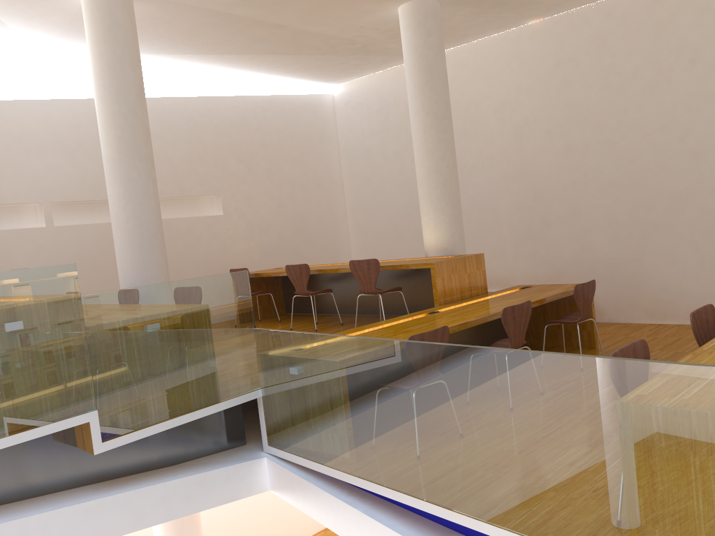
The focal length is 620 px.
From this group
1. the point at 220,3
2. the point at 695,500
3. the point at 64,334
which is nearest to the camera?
the point at 695,500

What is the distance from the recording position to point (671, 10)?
20.0 ft

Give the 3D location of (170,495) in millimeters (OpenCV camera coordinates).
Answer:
(-1046, 1272, 3455)

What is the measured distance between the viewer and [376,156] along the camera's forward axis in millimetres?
9100

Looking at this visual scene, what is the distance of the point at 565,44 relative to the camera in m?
6.88

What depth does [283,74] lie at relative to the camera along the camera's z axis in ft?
27.9

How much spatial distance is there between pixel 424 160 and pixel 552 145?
1817 mm

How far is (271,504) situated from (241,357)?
5.30m

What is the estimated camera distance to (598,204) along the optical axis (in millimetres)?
6832

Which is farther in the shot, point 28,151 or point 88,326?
point 28,151

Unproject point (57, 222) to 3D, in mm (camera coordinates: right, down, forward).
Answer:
(-3334, -501, 6883)

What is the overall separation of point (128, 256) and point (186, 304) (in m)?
2.00

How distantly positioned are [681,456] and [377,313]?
16.4 feet

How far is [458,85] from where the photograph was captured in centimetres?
794

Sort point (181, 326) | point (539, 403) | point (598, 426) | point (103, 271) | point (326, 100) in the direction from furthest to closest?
point (326, 100), point (103, 271), point (181, 326), point (539, 403), point (598, 426)

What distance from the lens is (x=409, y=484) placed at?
301 centimetres

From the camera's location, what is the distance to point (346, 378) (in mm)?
3291

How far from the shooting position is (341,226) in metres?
9.58

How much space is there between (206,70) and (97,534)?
6.19 meters

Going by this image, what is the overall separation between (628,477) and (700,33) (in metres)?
5.36

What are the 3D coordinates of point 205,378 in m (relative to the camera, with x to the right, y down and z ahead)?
(-0.91, 0.66, 3.70)

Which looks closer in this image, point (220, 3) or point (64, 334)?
point (64, 334)

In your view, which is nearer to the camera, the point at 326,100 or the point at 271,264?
the point at 271,264
